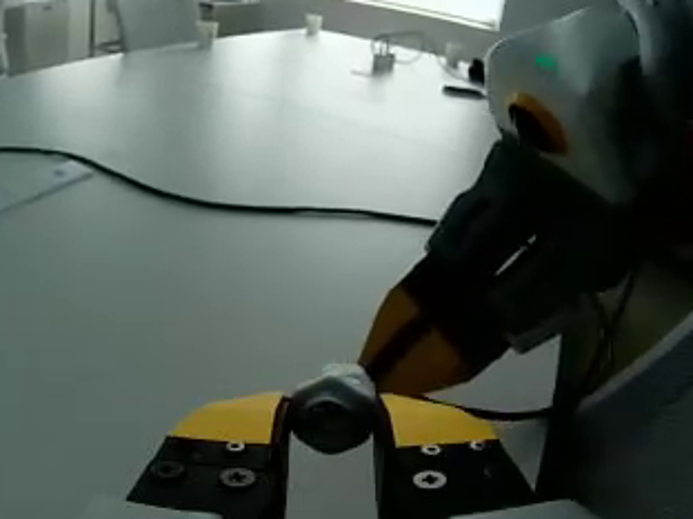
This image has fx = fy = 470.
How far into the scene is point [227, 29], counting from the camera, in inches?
roughly 99.1 in
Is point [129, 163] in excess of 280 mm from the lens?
yes
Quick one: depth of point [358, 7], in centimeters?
roughly 233.4 cm
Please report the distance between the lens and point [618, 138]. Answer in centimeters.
roughly 13.1 cm
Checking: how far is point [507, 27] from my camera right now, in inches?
roughly 79.3 in
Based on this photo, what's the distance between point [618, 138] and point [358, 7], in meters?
roughly 2.583 m
